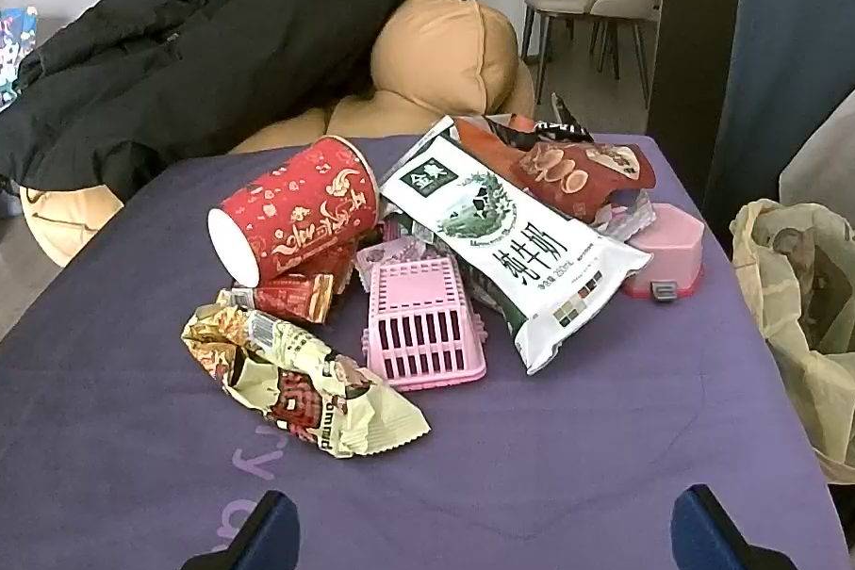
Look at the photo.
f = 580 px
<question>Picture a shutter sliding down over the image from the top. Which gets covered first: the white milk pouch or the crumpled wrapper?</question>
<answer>The white milk pouch</answer>
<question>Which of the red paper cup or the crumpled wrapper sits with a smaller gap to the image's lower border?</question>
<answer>The crumpled wrapper</answer>
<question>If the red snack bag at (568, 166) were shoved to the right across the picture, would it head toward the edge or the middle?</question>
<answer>The edge</answer>
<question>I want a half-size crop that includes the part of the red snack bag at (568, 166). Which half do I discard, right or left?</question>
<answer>Left</answer>
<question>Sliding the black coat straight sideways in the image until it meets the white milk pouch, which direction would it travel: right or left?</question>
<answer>Right</answer>
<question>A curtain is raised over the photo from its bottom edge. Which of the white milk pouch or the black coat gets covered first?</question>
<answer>The white milk pouch</answer>
